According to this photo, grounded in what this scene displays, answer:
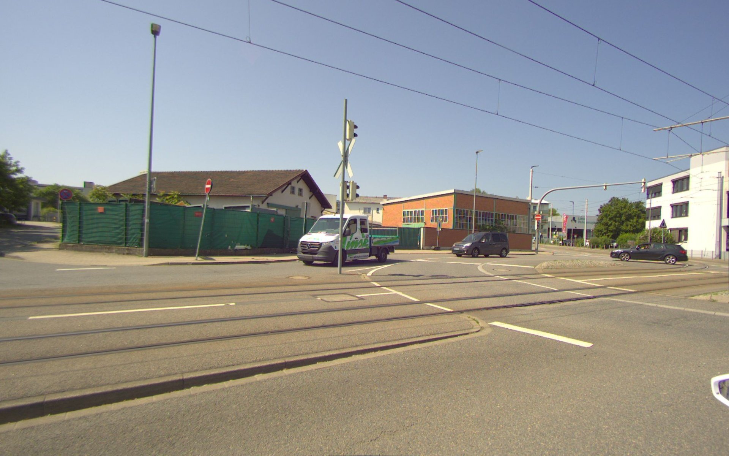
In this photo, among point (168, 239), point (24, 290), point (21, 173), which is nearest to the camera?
point (24, 290)

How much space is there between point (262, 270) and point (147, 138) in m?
8.30

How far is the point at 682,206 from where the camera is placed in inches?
2033

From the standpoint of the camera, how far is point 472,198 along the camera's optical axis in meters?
35.9

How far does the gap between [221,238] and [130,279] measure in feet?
27.2

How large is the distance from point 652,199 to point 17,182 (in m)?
90.2

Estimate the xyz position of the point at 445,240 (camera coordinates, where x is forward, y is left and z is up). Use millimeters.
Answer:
(34943, -7361, -909)

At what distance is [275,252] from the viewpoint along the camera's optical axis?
1981cm

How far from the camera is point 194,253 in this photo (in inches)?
603

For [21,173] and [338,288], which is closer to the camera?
[338,288]

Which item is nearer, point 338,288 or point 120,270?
point 338,288

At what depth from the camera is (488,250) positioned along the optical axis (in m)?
26.1

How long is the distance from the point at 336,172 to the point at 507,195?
113 ft

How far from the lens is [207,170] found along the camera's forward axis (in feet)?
141

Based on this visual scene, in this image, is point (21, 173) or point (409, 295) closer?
point (409, 295)

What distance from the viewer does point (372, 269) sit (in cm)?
1348

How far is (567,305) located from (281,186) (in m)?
32.5

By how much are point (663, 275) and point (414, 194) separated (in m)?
28.8

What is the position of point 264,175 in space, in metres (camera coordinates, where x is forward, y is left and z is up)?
(37.91, 10.46, 5.39)

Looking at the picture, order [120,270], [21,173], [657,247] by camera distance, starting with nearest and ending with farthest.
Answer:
[120,270]
[657,247]
[21,173]

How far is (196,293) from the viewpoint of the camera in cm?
778

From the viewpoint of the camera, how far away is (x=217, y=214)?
58.5 ft

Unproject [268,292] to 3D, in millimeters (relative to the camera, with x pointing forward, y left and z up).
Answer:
(7904, 2083, -1257)
